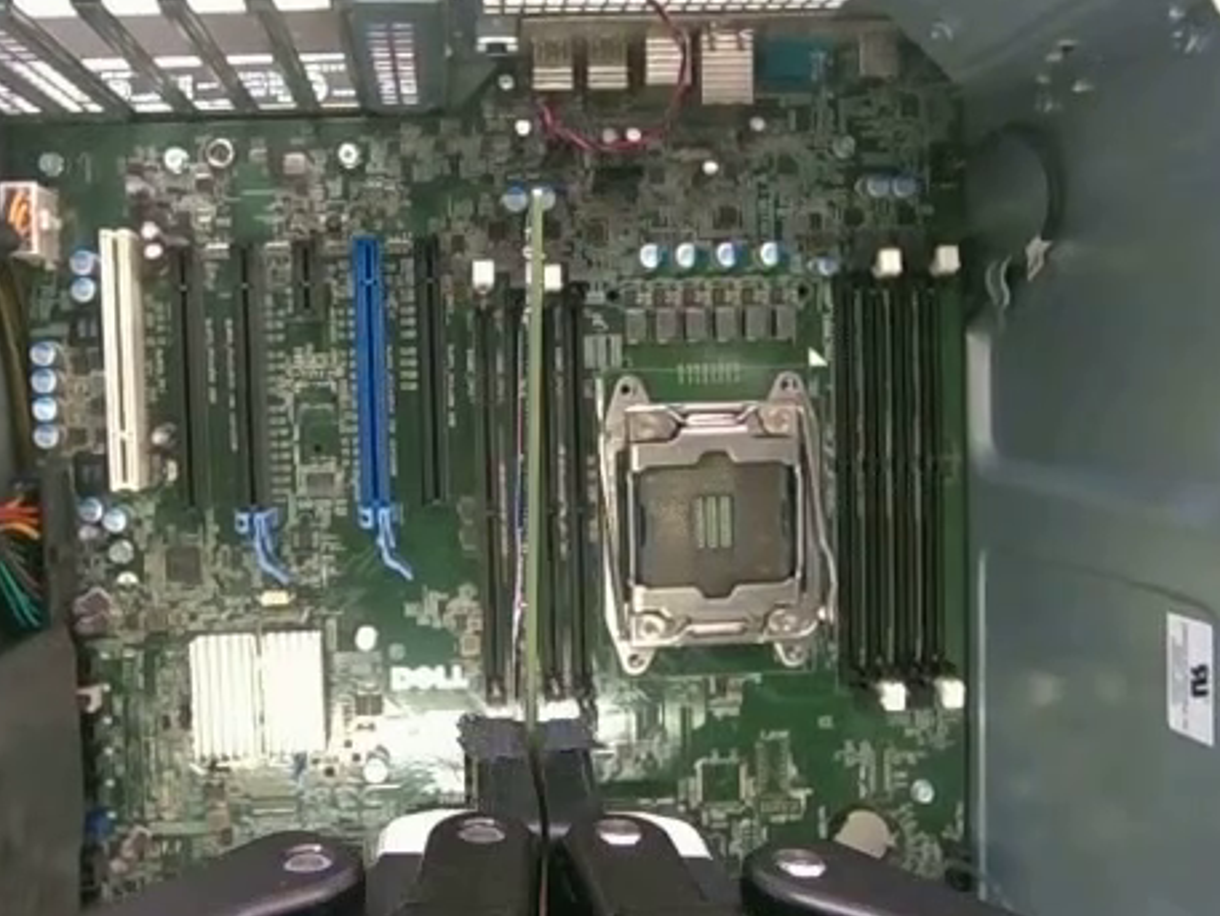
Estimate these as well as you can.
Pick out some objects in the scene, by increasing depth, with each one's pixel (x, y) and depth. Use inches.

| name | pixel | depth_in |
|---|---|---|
| black memory slot | [249, 409] | 13.7 |
| black memory slot | [190, 329] | 13.8 |
| black memory slot | [428, 263] | 13.8 |
| green motherboard | [375, 436] | 13.8 |
| blue expansion slot | [369, 300] | 13.8 |
| black memory slot | [508, 415] | 14.2 |
| black memory slot | [575, 407] | 14.2 |
| black memory slot | [844, 297] | 14.2 |
| black memory slot | [495, 634] | 14.2 |
| black memory slot | [917, 295] | 14.2 |
| black memory slot | [553, 634] | 14.3 |
| silver CPU socket | [714, 514] | 14.3 |
| black memory slot | [900, 353] | 14.3 |
| black memory slot | [882, 425] | 14.4 |
| black memory slot | [933, 540] | 14.4 |

